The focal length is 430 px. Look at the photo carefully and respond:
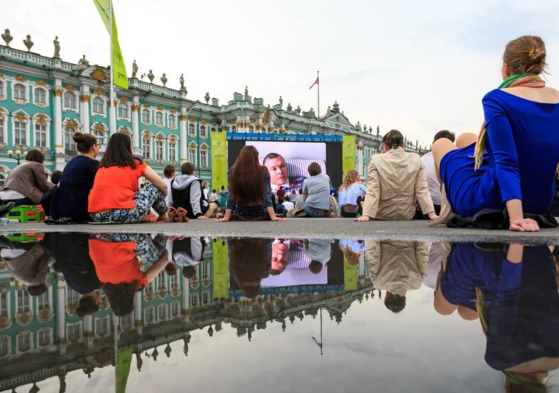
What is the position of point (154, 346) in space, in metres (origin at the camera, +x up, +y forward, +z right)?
(-0.28, 0.82, -0.23)

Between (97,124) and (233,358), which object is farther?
(97,124)

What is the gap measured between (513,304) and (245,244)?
6.39 ft

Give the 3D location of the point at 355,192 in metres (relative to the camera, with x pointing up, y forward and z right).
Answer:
(0.07, 8.54, 1.53)

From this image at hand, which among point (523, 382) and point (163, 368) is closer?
point (523, 382)

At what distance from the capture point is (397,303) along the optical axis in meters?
1.08

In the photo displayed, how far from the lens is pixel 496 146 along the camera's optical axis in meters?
2.82

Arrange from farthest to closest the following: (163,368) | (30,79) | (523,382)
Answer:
(30,79) → (163,368) → (523,382)

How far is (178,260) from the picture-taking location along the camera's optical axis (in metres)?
2.02

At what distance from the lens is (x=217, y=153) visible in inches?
754

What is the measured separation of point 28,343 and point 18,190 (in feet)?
26.3

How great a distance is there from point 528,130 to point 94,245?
116 inches

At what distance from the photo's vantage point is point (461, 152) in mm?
3507

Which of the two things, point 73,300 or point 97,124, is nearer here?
point 73,300

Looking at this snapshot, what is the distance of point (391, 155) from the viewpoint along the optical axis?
5462 mm

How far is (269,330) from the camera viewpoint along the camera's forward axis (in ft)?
2.92

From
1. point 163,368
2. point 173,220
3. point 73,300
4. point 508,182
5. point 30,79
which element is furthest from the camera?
point 30,79

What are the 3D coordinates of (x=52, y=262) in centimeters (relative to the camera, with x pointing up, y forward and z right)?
(-30, 204, -103)

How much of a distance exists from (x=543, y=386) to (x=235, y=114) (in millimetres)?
40142

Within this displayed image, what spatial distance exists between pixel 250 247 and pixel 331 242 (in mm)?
540

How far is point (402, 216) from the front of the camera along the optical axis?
18.6 ft

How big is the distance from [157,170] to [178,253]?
3435 cm

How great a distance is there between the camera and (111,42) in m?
13.8
